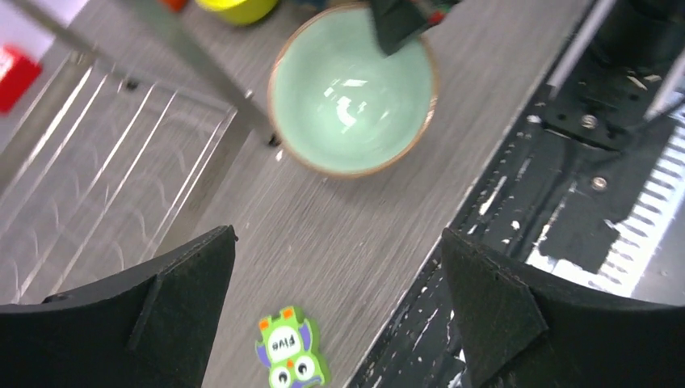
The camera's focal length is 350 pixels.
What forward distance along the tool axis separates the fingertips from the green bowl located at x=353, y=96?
The green bowl located at x=353, y=96 is 16 centimetres ahead.
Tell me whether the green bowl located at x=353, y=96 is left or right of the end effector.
From what I can see, right.
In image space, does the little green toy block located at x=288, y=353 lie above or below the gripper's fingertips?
In the picture, the little green toy block located at x=288, y=353 is below the gripper's fingertips.
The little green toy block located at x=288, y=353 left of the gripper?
Yep
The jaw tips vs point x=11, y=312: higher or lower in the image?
In the image, the jaw tips appear higher than point x=11, y=312.
